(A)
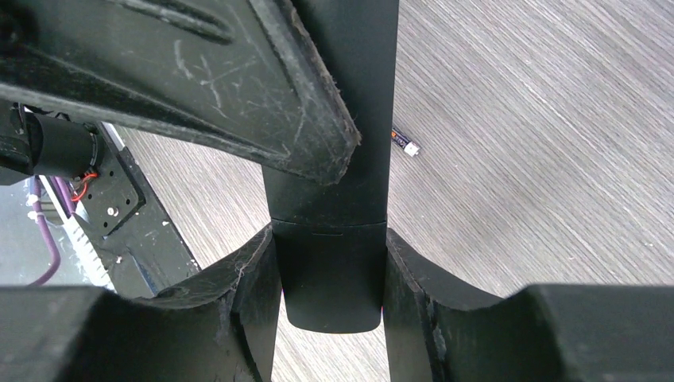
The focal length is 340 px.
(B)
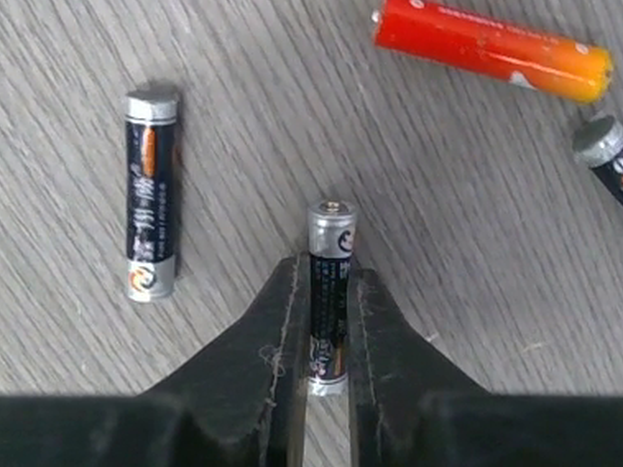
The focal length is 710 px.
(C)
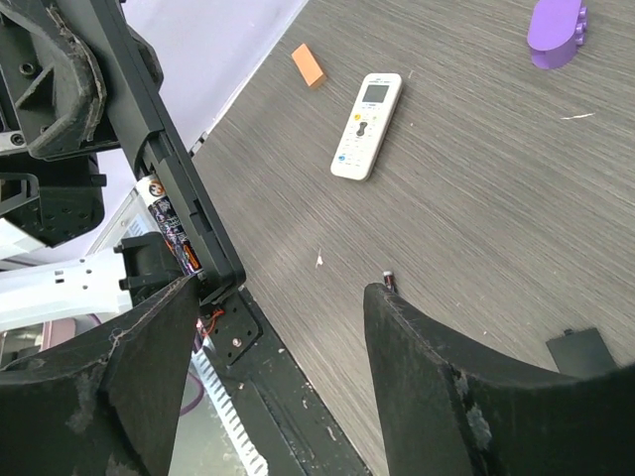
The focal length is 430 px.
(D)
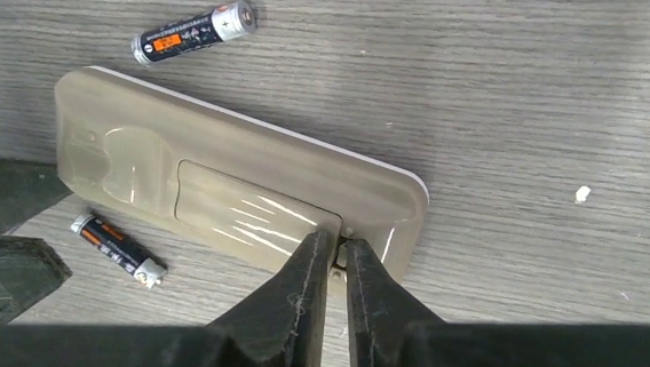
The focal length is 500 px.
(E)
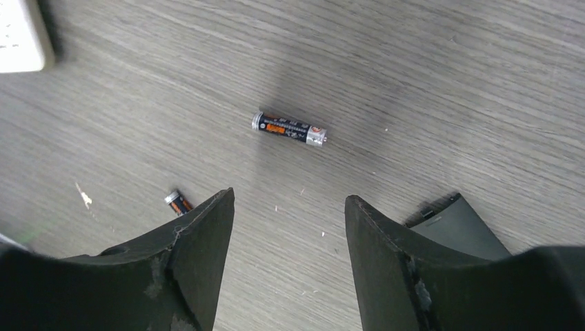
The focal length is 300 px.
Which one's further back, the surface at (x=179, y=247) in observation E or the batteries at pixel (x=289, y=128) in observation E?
batteries at pixel (x=289, y=128) in observation E
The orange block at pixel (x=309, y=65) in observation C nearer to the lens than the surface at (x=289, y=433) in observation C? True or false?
False
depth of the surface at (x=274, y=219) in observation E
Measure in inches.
7.9
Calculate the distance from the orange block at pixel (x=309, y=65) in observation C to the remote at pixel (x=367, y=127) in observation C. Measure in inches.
6.2
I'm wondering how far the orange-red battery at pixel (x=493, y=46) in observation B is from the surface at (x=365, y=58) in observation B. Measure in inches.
1.0
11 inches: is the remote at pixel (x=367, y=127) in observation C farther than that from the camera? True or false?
True
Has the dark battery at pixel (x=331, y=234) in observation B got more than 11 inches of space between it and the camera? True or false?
False
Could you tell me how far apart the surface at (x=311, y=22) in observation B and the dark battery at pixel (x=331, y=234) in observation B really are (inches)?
1.6
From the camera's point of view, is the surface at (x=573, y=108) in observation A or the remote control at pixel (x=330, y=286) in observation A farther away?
surface at (x=573, y=108) in observation A
